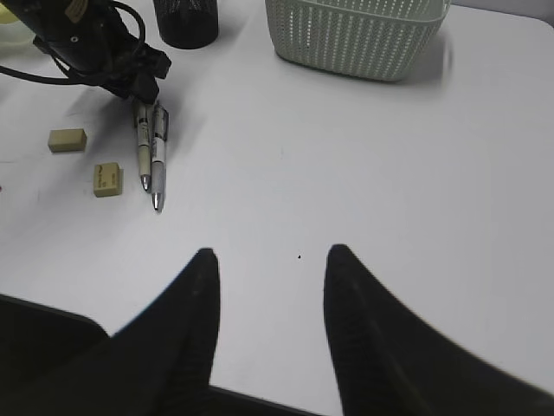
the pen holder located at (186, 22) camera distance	0.495 m
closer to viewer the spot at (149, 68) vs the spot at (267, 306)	the spot at (267, 306)
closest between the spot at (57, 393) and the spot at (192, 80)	the spot at (57, 393)
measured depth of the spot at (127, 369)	0.065 m
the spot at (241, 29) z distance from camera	0.549 m
